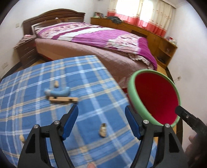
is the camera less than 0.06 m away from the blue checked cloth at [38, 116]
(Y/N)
N
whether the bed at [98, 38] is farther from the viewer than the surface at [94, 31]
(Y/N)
N
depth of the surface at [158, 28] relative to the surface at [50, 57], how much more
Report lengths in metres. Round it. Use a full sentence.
The extra depth of the surface at [158, 28] over the surface at [50, 57] is 0.84 m.
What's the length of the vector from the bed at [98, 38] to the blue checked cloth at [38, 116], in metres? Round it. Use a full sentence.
The real-world distance between the bed at [98, 38] and the blue checked cloth at [38, 116] is approximately 0.78 m.
